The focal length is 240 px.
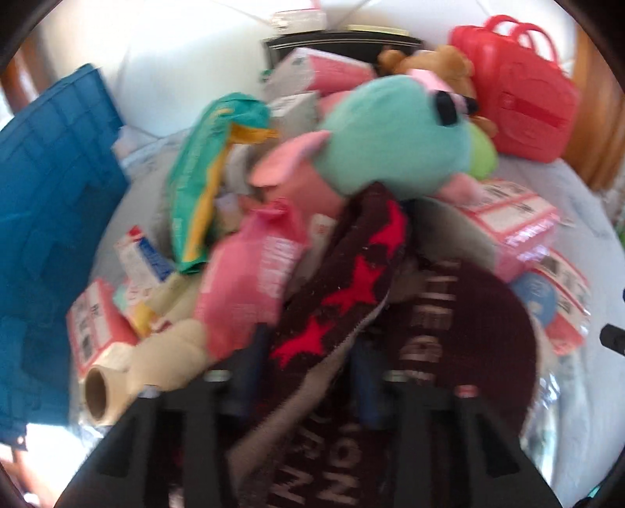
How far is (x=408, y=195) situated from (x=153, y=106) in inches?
26.81

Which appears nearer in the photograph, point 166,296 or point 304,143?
point 304,143

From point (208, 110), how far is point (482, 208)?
0.183 m

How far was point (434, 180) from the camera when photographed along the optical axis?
113 mm

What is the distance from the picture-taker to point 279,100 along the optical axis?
15.3 cm

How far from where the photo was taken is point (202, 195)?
0.124 m

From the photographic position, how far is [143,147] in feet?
1.715

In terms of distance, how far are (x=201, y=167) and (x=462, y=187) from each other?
0.146m

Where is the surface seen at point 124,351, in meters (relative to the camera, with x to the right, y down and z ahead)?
(-0.186, 0.086, 0.181)

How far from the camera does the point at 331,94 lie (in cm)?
19.5

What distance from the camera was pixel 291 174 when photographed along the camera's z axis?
125 millimetres

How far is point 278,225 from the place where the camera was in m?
0.121

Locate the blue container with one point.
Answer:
(47, 219)

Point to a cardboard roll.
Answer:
(101, 394)

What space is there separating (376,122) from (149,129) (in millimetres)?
695

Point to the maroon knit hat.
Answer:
[343, 297]

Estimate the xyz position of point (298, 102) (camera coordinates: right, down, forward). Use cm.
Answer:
(-0.7, -11.6, 14.1)

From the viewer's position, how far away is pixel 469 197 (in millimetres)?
113

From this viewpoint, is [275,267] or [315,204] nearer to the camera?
[275,267]
